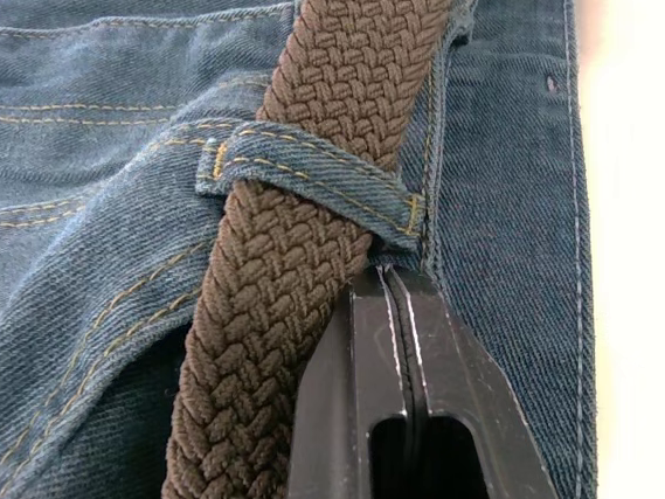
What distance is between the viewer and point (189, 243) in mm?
88

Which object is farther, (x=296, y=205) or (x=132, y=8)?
(x=132, y=8)

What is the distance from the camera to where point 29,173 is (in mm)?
124

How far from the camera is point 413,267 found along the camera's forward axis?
0.302 feet

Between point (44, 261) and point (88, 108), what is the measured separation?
0.199ft

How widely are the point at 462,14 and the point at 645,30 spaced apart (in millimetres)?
62

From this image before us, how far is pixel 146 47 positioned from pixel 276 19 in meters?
0.040

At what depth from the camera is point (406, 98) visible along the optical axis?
3.89 inches

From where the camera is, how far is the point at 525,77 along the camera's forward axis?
0.408ft

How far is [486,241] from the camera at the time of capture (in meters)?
0.102

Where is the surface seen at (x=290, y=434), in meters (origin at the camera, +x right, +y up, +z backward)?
(-0.007, -0.029, -0.072)

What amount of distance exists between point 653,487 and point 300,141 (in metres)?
0.089

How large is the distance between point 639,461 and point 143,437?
0.289ft

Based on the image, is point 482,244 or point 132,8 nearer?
point 482,244

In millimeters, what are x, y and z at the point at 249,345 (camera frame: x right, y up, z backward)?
(-13, -15, -73)

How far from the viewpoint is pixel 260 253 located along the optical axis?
8.0cm

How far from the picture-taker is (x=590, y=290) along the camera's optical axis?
0.094 metres

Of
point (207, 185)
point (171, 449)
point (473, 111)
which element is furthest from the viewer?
point (473, 111)

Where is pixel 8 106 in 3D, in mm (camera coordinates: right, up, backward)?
(-96, 42, -138)

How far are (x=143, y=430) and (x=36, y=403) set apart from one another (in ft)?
0.064

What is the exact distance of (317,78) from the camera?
0.094 metres

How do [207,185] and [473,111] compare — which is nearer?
[207,185]

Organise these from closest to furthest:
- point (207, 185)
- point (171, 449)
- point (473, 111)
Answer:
point (171, 449)
point (207, 185)
point (473, 111)
